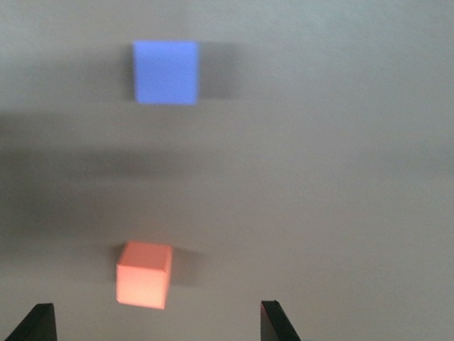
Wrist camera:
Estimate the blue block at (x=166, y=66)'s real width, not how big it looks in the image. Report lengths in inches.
~2.5 inches.
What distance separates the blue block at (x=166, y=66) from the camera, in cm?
~34.2 centimetres.
